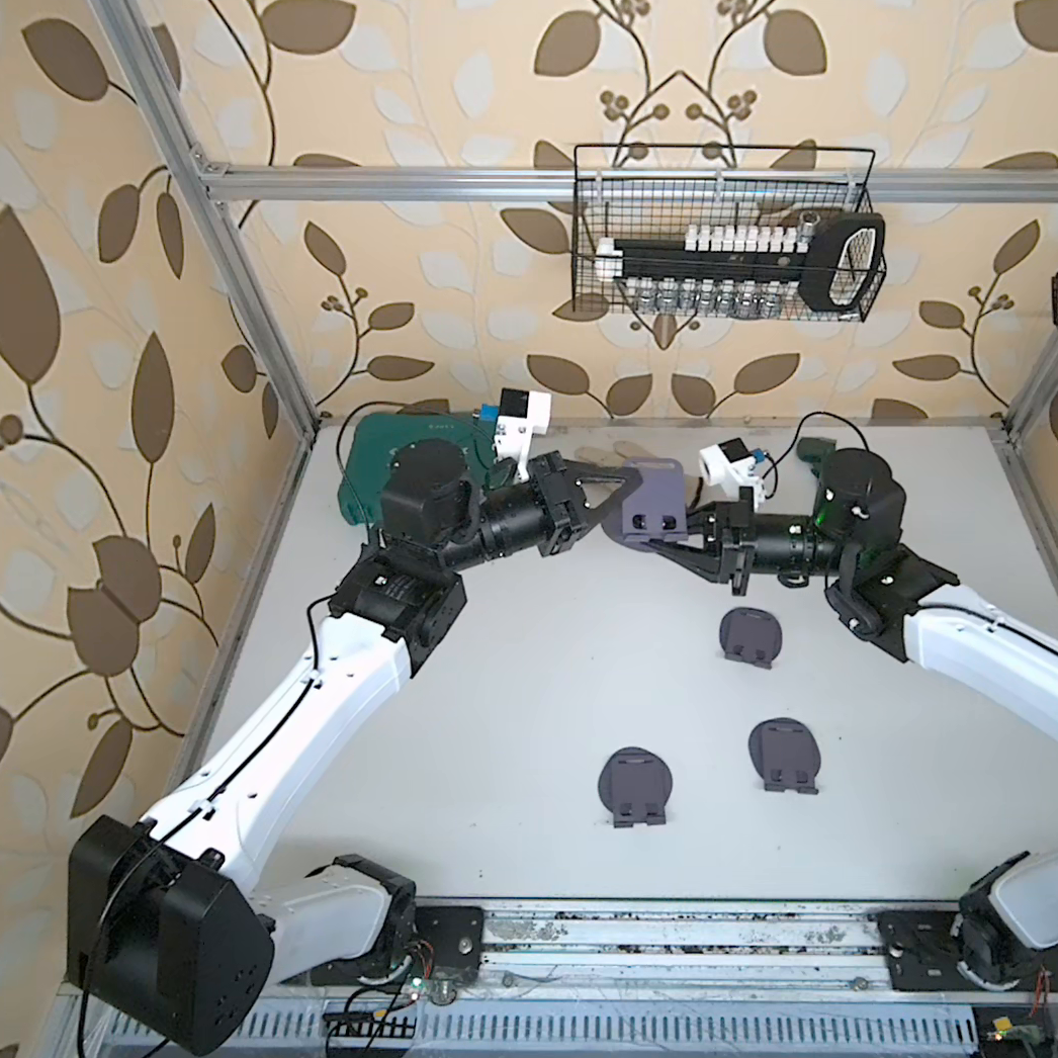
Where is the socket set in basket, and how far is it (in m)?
(830, 261), 0.840 m
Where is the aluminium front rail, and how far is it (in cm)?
(522, 955), 77.1 cm
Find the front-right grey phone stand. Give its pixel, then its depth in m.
(783, 752), 0.880 m
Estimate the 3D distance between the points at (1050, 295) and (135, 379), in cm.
106.4
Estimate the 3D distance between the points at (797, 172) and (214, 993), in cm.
95.3
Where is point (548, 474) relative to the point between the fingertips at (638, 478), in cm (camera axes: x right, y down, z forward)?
-7.6, -0.2, -6.9
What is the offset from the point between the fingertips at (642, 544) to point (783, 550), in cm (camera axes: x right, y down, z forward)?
12.4, 0.3, -3.8
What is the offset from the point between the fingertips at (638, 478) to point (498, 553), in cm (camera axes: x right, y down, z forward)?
-11.9, 6.4, -5.7
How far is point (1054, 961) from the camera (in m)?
0.746
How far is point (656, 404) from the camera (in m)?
1.236
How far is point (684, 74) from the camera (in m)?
0.851
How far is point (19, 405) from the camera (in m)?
0.691
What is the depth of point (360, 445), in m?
1.140
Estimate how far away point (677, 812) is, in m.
0.853
